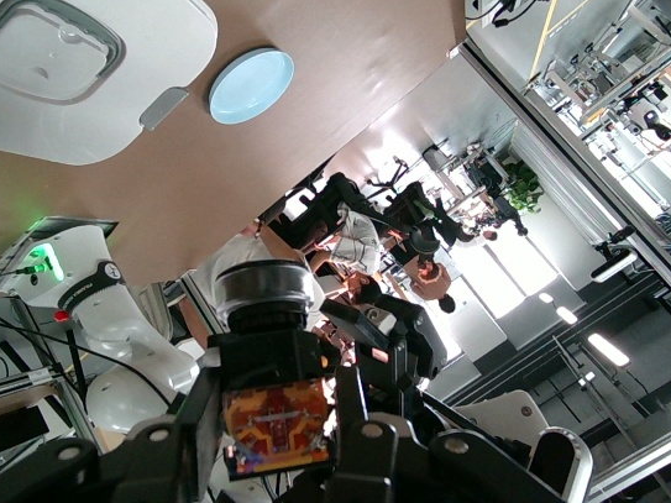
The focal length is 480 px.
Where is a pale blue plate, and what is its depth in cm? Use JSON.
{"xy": [253, 82], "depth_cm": 91.0}
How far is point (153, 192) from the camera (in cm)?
105.0
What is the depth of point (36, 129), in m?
0.47
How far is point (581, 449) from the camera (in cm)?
30.5
